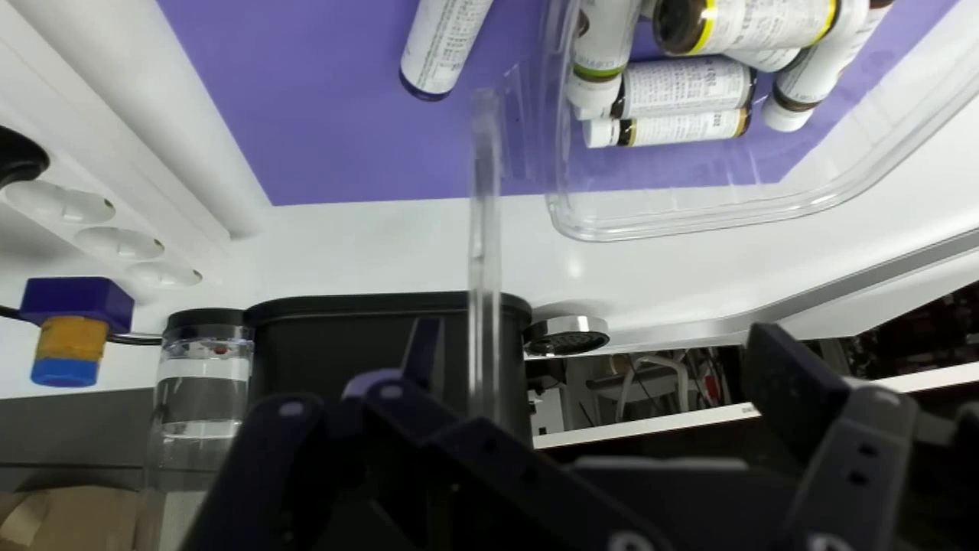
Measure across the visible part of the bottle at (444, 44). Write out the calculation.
True size ≈ 2.3 cm
Opposite edges: (411, 29), (467, 54)
Apparent size = √((467 − 411)² + (54 − 29)²) = 61 px
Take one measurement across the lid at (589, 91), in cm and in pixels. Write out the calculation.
True size ≈ 2.0 cm
Opposite edges: (567, 91), (617, 92)
Apparent size = √((617 − 567)² + (92 − 91)²) = 50 px
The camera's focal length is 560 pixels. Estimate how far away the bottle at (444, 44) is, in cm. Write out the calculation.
Depth = focal length × true size / apparent size = 560 × 2.3 / 61 = 21.1 cm
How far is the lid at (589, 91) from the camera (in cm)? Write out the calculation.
Depth = focal length × true size / apparent size = 560 × 2.0 / 50 = 22.4 cm
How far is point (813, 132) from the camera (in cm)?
32.3
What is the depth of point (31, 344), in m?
0.53
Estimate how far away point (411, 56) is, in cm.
22.2
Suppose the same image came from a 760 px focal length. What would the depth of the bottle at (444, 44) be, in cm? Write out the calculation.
Depth = focal length × true size / apparent size = 760 × 2.3 / 61 = 28.7 cm
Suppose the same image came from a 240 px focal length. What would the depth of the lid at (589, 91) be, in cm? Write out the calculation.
Depth = focal length × true size / apparent size = 240 × 2.0 / 50 = 9.6 cm
